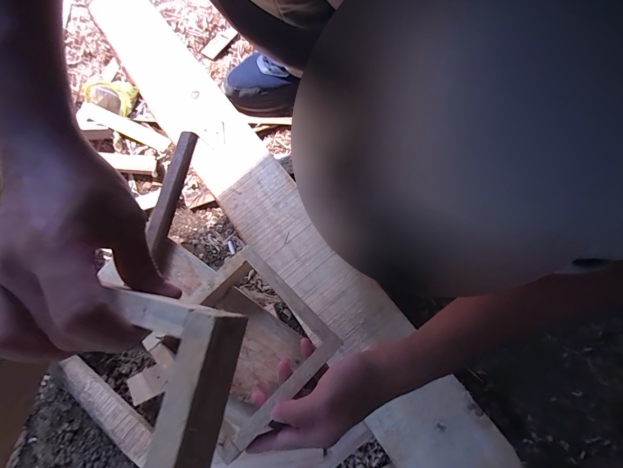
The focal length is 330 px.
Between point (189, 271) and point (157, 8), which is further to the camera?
point (157, 8)

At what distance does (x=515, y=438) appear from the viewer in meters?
0.48

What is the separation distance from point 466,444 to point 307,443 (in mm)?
247

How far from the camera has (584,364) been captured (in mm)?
515

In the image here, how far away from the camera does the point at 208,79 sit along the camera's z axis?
60.2cm

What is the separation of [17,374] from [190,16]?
0.69 metres

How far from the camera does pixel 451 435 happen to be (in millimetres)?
435

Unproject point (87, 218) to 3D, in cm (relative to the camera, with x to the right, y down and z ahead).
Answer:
(-12.3, -0.9, 18.0)

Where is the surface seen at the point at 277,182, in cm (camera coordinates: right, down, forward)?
(-5.5, -8.5, 53.1)

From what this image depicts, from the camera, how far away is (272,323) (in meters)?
0.40

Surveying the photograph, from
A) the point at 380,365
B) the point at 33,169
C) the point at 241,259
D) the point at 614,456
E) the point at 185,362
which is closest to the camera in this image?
the point at 185,362

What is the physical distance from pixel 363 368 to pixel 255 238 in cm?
27.6

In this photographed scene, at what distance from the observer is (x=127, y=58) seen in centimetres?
60.0

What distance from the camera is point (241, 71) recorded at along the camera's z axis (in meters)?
0.57

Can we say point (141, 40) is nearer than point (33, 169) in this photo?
No

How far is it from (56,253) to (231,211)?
375 millimetres

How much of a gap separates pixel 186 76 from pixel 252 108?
0.15m

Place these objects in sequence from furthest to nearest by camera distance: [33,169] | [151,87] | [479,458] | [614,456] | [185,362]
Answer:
[151,87] → [614,456] → [479,458] → [33,169] → [185,362]

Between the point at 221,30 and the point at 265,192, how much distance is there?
365 millimetres

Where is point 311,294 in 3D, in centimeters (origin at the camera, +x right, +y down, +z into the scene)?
(-0.1, 8.8, 48.9)

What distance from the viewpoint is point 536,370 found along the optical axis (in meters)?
0.51

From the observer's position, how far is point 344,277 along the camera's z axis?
0.49 meters
